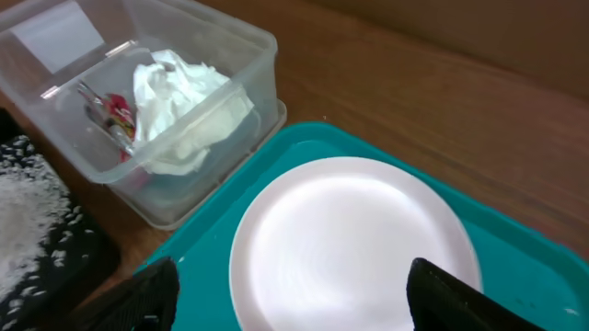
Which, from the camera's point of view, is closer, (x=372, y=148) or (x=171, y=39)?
(x=372, y=148)

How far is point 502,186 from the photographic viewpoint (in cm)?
27.7

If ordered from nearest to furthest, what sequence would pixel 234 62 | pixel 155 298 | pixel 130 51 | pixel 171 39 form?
1. pixel 155 298
2. pixel 234 62
3. pixel 171 39
4. pixel 130 51

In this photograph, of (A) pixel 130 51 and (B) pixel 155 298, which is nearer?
(B) pixel 155 298

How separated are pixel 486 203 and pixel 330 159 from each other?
0.146 metres

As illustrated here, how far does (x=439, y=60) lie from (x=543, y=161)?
172 millimetres

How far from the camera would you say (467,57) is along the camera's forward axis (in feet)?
1.247

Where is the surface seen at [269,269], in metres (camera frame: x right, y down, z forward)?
(-0.019, 0.087, 0.246)

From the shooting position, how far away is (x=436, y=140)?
1.028 feet

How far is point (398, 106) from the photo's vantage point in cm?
34.5

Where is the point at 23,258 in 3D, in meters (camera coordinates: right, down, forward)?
(-0.250, 0.088, 0.276)

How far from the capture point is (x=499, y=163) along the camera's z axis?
0.954 feet

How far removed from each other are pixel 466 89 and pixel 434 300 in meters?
0.344

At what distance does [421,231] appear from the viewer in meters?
0.249

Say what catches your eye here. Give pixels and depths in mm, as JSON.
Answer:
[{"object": "pale-pink plate", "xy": [351, 238], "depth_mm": 256}, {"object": "white napkin", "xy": [179, 97], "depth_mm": 320}]

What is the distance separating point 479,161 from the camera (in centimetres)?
29.4

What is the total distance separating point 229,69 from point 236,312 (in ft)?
0.855

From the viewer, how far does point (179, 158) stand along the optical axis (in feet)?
0.787
